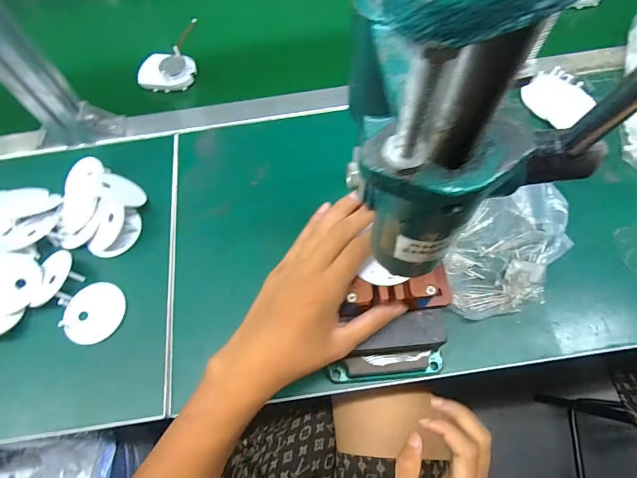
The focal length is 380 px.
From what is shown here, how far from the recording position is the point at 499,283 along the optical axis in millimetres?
387

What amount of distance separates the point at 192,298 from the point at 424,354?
9.81 inches

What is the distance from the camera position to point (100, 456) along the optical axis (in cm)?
49.4

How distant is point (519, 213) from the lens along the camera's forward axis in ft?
1.369

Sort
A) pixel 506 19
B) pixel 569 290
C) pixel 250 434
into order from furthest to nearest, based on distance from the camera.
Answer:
pixel 250 434, pixel 569 290, pixel 506 19

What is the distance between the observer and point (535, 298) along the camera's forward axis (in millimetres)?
377

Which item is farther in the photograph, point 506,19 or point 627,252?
point 627,252

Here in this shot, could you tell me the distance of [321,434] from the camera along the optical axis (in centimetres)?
48.4

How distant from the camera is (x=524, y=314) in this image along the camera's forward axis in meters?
0.386

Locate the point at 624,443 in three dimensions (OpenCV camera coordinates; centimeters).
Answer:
(72.4, 48.3, 89.6)

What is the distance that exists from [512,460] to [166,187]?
1.025 metres

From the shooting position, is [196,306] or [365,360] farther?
[196,306]

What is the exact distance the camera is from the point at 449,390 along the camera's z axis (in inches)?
39.02

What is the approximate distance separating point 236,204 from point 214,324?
0.144 metres

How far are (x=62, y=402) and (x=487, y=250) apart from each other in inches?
17.96

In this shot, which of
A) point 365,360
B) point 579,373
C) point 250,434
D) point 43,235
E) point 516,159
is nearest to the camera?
point 516,159

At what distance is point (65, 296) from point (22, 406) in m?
0.108

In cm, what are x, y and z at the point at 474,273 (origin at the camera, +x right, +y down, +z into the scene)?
(16.5, 3.6, 40.0)

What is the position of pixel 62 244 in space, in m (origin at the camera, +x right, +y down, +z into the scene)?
(-0.292, 0.006, 0.433)

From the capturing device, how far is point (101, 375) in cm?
38.3

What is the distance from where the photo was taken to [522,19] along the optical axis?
0.252 ft

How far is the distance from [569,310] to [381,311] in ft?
0.721

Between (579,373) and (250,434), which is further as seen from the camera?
(579,373)
